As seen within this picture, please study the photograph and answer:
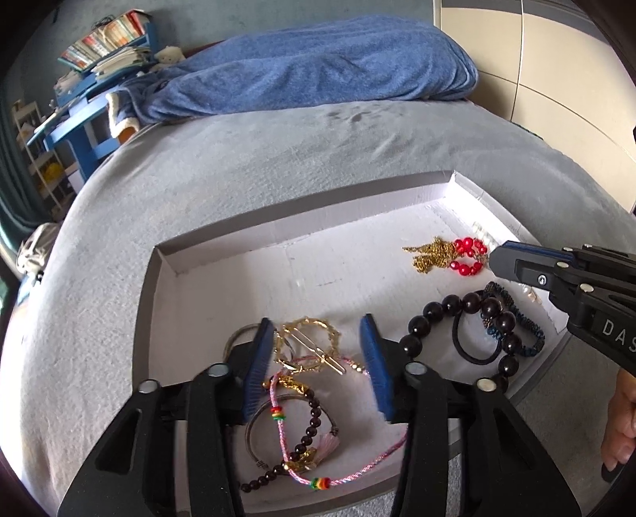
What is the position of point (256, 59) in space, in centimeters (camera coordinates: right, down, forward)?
(-21.5, -70.4, 60.9)

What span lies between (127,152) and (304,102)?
1.769 ft

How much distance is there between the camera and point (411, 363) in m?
0.08

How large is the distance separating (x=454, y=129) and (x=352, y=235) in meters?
0.46

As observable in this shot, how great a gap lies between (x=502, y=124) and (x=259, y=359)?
0.90 meters

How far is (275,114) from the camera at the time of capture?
551 millimetres

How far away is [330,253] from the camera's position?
19.3 cm

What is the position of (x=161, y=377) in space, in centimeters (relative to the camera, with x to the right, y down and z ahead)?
(-9.6, 7.0, 11.5)

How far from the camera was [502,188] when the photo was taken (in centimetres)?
26.3

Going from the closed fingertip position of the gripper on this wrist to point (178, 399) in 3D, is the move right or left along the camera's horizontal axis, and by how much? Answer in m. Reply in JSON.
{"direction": "left", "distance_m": 0.046}

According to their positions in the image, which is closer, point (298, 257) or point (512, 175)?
point (298, 257)

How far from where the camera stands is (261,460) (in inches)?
3.79

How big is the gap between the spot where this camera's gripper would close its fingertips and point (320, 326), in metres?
0.02

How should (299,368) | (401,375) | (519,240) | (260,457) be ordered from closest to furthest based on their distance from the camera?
(401,375)
(260,457)
(299,368)
(519,240)

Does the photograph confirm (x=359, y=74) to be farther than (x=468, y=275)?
Yes

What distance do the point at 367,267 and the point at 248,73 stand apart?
2.641 feet

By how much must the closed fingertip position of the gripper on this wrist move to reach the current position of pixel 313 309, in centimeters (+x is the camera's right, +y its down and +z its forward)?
(-0.3, -0.4, 3.1)

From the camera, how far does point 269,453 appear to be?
0.326 feet

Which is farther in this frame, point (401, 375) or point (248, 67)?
point (248, 67)

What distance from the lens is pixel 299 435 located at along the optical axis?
0.11 m

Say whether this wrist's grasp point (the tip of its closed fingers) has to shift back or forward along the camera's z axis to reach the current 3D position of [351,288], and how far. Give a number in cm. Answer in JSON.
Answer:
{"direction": "forward", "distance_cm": 3.9}

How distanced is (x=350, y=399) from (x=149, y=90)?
3.355 ft

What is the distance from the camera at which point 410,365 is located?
0.08 meters

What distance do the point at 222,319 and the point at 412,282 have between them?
0.14 metres

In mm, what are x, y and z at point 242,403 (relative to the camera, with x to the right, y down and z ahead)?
(-24, 44, 65)

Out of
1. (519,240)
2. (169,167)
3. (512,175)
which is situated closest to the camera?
(519,240)

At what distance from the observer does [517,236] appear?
15.9 centimetres
